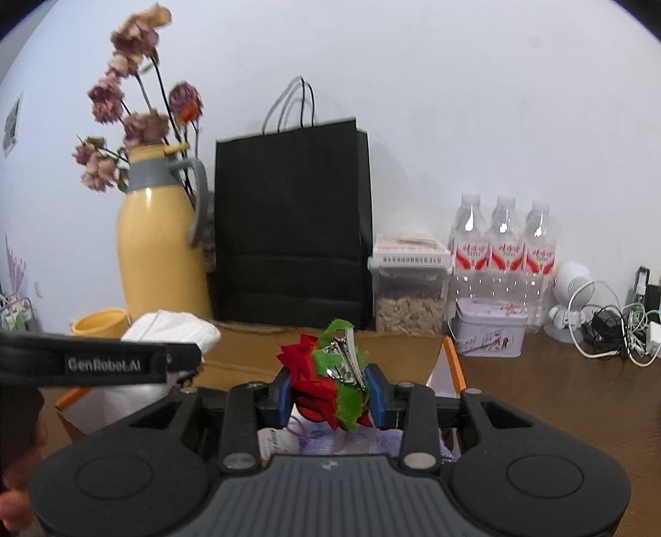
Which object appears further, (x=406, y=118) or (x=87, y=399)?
(x=406, y=118)

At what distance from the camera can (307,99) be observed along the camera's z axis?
478mm

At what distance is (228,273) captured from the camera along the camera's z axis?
0.507m

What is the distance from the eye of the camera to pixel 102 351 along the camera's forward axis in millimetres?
102

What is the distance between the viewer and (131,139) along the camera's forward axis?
36.7cm

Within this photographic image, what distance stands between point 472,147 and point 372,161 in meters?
0.177

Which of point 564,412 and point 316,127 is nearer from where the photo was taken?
point 564,412

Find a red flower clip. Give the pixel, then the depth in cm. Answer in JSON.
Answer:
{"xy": [326, 379], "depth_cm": 12.6}

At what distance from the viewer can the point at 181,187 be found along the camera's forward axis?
1.294 ft

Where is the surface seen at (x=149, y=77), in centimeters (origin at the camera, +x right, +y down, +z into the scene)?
(-46.1, -56.1, 52.5)

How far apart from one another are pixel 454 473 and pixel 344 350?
0.290 feet

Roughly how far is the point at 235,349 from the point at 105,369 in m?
0.277

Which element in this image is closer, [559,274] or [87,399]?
[87,399]

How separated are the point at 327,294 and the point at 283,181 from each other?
185 millimetres

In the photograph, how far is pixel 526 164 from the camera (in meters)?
0.411

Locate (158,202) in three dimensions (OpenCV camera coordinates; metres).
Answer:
(-0.238, -0.132, 0.362)

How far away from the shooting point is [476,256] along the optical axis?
0.441 metres

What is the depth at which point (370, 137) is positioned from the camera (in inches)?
18.73
